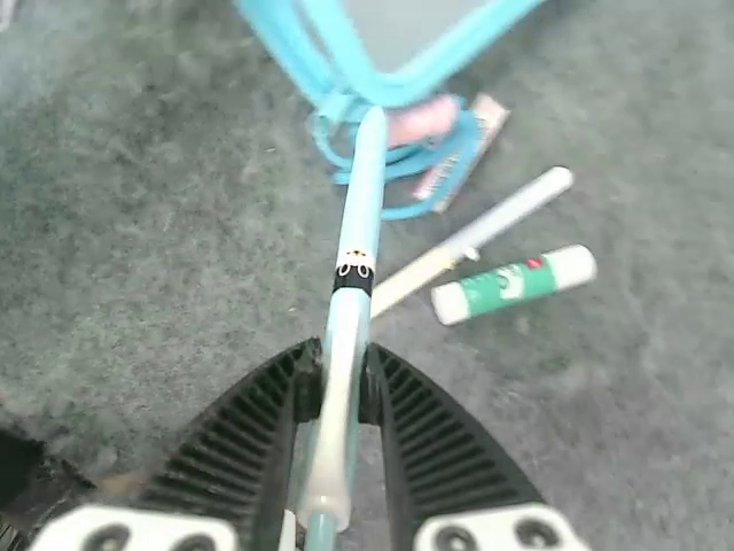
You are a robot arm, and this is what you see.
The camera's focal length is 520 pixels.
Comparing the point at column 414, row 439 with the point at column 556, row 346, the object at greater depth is the point at column 556, row 346.
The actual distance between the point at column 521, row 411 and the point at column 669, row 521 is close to 12 centimetres.
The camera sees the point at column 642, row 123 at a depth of 28 centimetres.
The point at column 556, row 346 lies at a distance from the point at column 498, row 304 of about 5 centimetres.
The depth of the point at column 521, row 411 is 28 centimetres.
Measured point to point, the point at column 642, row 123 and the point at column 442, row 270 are 13 centimetres apart.
